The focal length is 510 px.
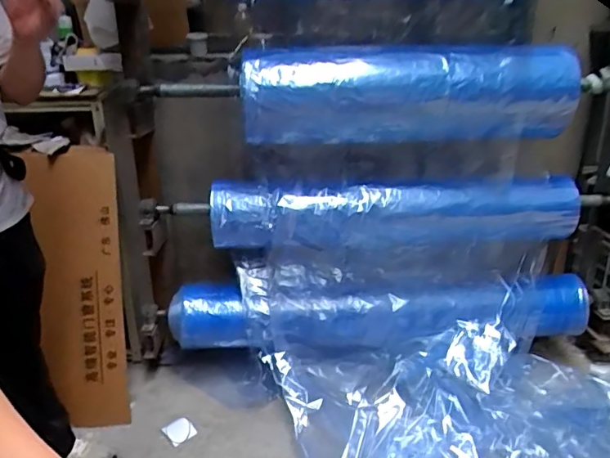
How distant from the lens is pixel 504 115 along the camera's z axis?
1.588m

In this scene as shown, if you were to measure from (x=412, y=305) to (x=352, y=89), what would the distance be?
0.791 m

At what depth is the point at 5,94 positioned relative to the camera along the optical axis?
111.4 centimetres

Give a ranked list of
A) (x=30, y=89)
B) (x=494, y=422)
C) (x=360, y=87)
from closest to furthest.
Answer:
(x=30, y=89) → (x=360, y=87) → (x=494, y=422)

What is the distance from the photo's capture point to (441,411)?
1687 millimetres

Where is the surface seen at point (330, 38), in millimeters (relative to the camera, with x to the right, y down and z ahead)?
(76, -562, 1503)

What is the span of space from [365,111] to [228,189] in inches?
19.61

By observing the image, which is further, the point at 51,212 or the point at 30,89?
the point at 51,212

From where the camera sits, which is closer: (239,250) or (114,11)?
(114,11)

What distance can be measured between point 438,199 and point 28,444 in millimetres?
1494

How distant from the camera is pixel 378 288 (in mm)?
1817

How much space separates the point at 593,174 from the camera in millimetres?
2079

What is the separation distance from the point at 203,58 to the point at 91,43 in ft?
1.336

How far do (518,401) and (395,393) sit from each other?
404mm

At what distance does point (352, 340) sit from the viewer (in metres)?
1.828

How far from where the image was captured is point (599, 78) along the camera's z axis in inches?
67.61

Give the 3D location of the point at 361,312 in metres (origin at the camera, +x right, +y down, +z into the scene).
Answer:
(0.205, 0.302, 1.842)

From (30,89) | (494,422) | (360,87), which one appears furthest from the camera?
(494,422)

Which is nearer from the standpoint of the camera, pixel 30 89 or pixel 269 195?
pixel 30 89

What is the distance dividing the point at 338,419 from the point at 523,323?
2.509ft

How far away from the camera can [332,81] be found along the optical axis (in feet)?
4.816

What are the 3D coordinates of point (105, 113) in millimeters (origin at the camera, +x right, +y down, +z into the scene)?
(-642, -373, 1647)

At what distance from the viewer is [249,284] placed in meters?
1.807
